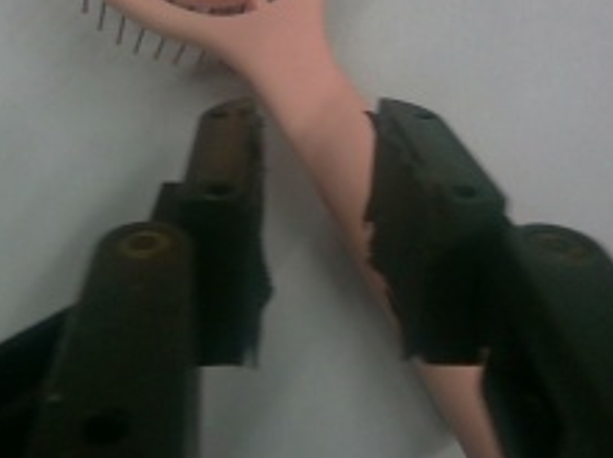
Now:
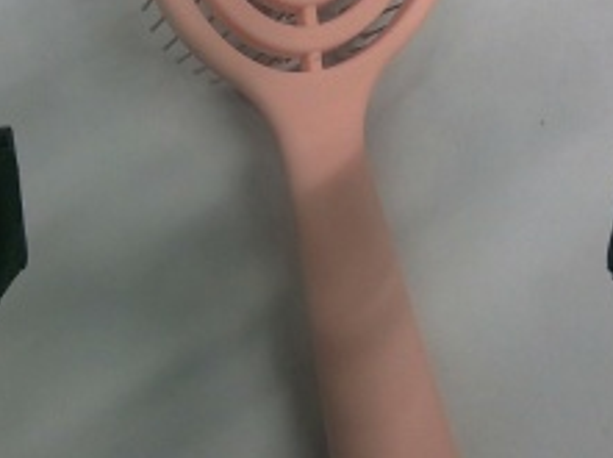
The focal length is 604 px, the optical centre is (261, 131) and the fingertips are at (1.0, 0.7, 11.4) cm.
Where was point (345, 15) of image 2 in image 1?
out of view
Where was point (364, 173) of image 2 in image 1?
[346, 83]
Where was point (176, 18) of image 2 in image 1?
out of view
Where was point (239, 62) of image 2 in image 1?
[188, 21]
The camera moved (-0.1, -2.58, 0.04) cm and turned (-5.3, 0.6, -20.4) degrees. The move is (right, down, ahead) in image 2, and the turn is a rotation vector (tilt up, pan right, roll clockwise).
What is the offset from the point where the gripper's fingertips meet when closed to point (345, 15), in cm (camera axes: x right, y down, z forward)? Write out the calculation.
In image 1: out of view, so can't triangulate
Estimated depth ≈ 13.2 cm
Right of the camera = (x − centre x) × depth ÷ focal length = (345 − 261) × 13.2 ÷ 604 = 1.8 cm
Down from the camera = (y − centre y) × depth ÷ focal length = (15 − 131) × 13.2 ÷ 604 = -2.5 cm
From the fingertips = (right, down, depth) − fingertips = (1.8, -2.5, 13.2) − (1.0, 0.7, 11.4) = (0.8, -3.2, 1.8) cm
Between the fingers? no
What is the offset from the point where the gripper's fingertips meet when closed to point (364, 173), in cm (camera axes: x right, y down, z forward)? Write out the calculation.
In image 1: (346, 83)
Lens distortion: small
With the camera's turn undone = (346, 83) rotated by (5.3, -0.6, 20.4) degrees = (362, 59)
Disparity in y = 59 − 173 = -114 px
Pixels from centre = 59 − 131 = -72 px
Depth = (focal length × move down − pixels from centre × move ahead) ÷ disparity = (604 × (-2.58) − (-72) × 0.04) ÷ (-114) = (-1558.32 − (-2.88)) ÷ (-114) = -1555.44 ÷ (-114) = 13.6 cm
Right of the camera = (x − centre x) × depth ÷ focal length = (364 − 261) × 13.6 ÷ 604 = 2.3 cm
Down from the camera = (y − centre y) × depth ÷ focal length = (173 − 131) × 13.6 ÷ 604 = 0.9 cm
From the fingertips = (right, down, depth) − fingertips = (2.3, 0.9, 13.6) − (1.0, 0.7, 11.4) = (1.3, 0.2, 2.2) cm
Between the fingers? no
